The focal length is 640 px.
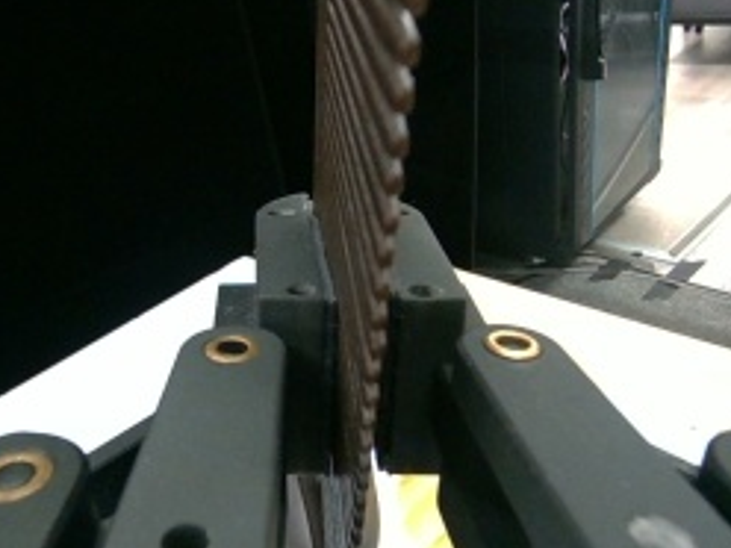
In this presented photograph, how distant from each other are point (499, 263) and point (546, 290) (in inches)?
5.49

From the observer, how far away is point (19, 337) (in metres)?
1.158

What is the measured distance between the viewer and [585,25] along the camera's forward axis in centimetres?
137.7

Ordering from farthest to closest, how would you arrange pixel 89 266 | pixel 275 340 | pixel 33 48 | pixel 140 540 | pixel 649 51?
pixel 649 51 > pixel 89 266 > pixel 33 48 > pixel 275 340 > pixel 140 540

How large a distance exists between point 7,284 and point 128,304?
0.816 feet

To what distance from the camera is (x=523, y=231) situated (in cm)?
164.5

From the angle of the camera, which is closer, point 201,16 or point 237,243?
point 201,16

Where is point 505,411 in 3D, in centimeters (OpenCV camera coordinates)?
(1.4, 1.4, 6.6)

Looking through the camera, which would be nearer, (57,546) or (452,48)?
(57,546)

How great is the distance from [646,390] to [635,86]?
5.087 feet

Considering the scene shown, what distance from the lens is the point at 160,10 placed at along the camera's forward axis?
1162mm

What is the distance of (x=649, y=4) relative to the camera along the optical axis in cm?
165.3

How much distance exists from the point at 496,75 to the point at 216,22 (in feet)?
1.938

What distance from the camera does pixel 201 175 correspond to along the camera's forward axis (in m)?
1.325

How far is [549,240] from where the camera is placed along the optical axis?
1.654 m

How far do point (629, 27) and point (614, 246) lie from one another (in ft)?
1.917

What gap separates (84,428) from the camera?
0.429 meters

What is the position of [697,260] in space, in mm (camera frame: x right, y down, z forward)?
(844, -35, 1754)

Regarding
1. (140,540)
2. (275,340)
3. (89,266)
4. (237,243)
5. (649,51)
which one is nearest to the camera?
(140,540)

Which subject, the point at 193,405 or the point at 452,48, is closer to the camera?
the point at 193,405

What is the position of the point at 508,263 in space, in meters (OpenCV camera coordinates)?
(0.366, -0.027, 1.725)

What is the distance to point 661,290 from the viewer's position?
1.671m

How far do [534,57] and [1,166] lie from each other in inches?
43.11
